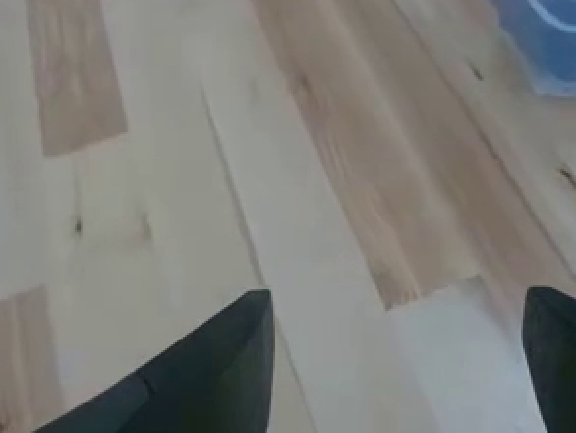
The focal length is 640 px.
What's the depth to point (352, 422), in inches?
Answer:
9.7
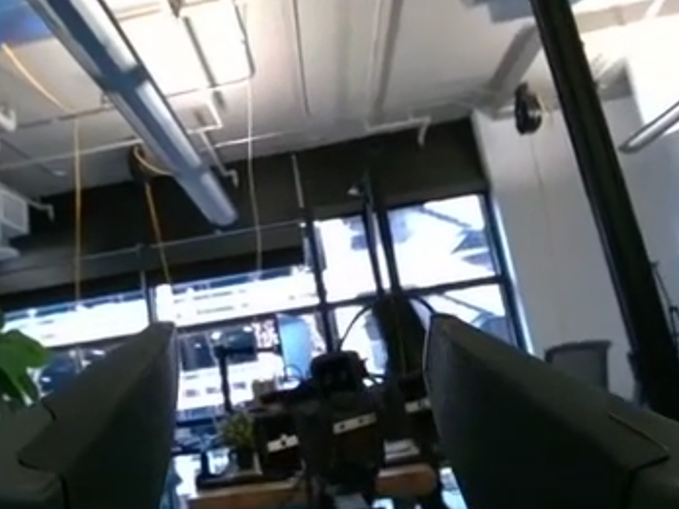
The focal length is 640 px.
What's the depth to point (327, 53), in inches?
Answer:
163.7
